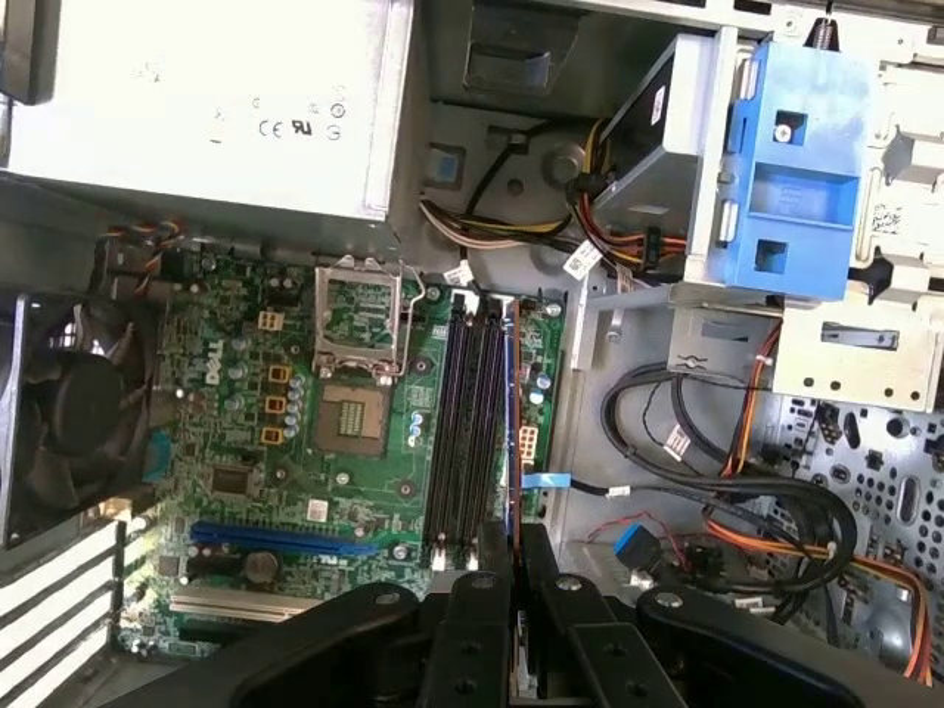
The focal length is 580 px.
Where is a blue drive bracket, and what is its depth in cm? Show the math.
Position in the image: (789, 164)
Edge pixels: (775, 291), (808, 49)
Size in the image = sqrt((808 - 775)^2 + (291 - 49)^2) = 244 px
Actual size: about 8.1 cm
Depth = focal length * actual size / size in the image = 580 * 8.1 / 244 = 19.3 cm
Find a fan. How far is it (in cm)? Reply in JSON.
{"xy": [67, 421], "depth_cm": 23.2}
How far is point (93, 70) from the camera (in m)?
0.194
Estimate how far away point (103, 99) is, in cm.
19.5
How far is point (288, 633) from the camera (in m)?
0.093
